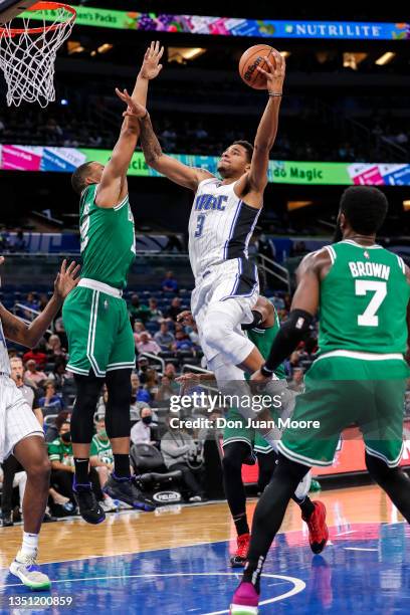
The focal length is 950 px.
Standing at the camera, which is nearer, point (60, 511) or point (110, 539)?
point (110, 539)

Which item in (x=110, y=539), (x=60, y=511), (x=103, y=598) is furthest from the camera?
(x=60, y=511)

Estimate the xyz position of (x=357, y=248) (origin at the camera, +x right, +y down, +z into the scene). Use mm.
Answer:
(917, -354, 5703)

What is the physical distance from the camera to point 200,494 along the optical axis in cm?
1465

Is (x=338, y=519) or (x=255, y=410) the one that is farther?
(x=338, y=519)

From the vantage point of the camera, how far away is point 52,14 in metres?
12.4

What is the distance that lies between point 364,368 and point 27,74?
5058 millimetres

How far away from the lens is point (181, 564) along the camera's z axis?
8.49 meters

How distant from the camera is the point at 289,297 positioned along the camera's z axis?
91.2 feet

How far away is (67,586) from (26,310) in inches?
573

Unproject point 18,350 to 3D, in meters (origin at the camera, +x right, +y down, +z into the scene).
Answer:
(-4.28, 0.98, 21.77)

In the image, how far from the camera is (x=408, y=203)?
4331cm

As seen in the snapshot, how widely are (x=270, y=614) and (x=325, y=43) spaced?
34828mm

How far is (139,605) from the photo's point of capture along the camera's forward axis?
6.64 metres

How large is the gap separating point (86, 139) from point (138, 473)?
19.8 m

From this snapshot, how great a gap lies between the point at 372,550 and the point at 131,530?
143 inches

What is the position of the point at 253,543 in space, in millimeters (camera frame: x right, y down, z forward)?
(288, 1392, 5594)

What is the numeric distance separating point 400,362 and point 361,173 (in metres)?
30.0

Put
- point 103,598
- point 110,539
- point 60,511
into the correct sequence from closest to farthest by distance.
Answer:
point 103,598 → point 110,539 → point 60,511

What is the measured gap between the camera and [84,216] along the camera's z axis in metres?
7.52

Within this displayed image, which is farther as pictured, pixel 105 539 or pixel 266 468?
pixel 105 539

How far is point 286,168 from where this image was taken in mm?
33844

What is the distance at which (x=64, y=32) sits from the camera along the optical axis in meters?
9.48
